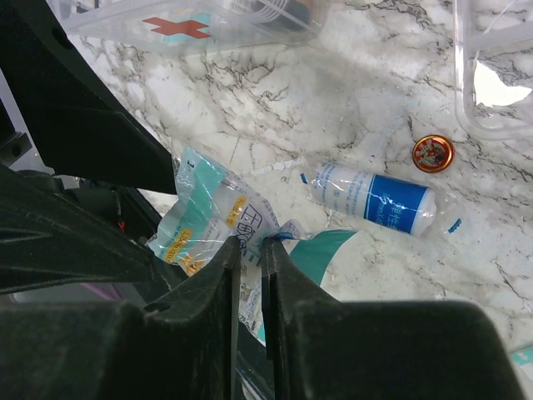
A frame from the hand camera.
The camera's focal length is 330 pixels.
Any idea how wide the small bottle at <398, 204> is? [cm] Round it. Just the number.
3
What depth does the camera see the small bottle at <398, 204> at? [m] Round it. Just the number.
0.21
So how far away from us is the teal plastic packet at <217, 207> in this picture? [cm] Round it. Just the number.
14
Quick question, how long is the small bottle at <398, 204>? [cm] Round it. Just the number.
12
